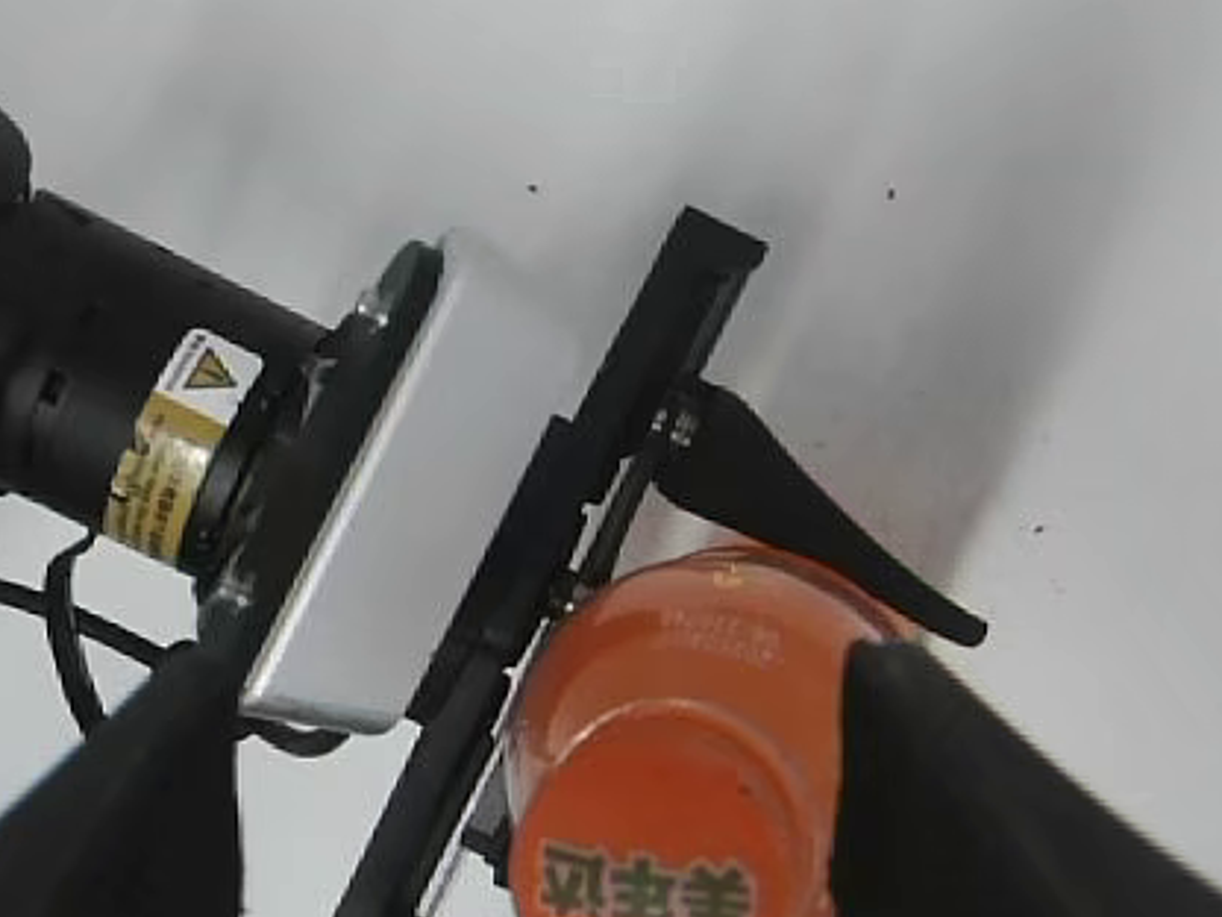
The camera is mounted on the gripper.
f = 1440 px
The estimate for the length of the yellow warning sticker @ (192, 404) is 4 centimetres.
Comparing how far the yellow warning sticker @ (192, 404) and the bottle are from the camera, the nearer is the bottle.
